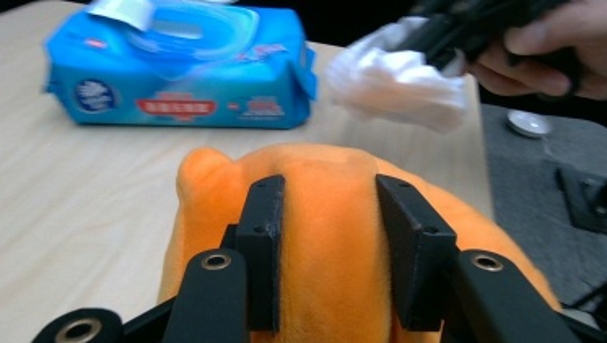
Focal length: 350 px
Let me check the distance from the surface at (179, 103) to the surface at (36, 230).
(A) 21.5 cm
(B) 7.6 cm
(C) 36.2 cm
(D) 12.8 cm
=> (D)
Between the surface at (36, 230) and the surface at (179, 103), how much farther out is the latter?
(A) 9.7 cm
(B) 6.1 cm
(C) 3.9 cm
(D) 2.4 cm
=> (B)
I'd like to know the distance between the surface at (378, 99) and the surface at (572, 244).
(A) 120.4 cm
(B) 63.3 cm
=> (A)
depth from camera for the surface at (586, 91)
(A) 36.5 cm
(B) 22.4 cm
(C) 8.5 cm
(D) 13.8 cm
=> (B)
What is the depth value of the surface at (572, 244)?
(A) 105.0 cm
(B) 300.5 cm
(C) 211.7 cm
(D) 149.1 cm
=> (A)
